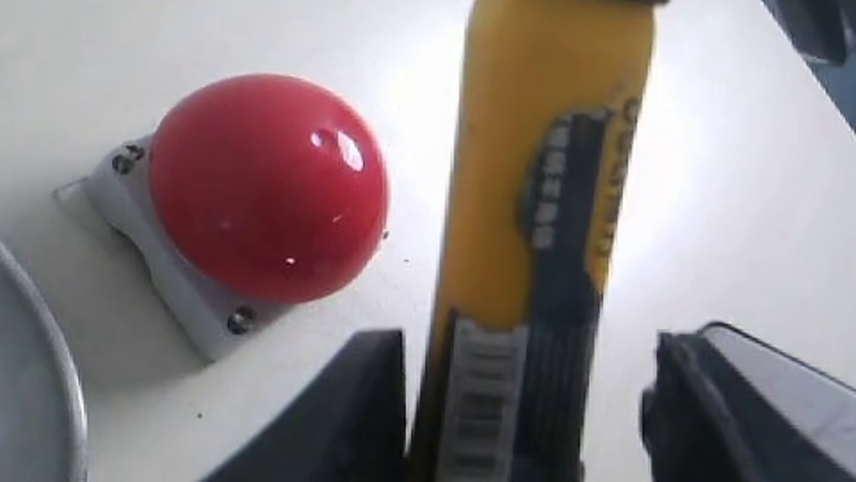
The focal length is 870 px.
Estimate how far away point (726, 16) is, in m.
0.786
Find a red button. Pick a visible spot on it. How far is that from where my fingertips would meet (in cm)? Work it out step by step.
Where the fingertips would meet: at (540, 395), depth ≈ 12.0 cm
Red button: at (267, 189), depth ≈ 29.2 cm
Ahead = object depth - fingertip depth = 29.2 - 12.0 = 17.2 cm
Right of the fingertips ≈ -8.8 cm
Down from the fingertips ≈ -2.3 cm
Total distance = √(ahead² + right² + down²) = √(17.2² + (-8.8)² + (-2.3)²) = 19.5 cm
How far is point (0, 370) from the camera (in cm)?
26.1
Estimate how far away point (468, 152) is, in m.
0.102
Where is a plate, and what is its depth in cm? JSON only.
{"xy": [8, 434], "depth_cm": 25.7}
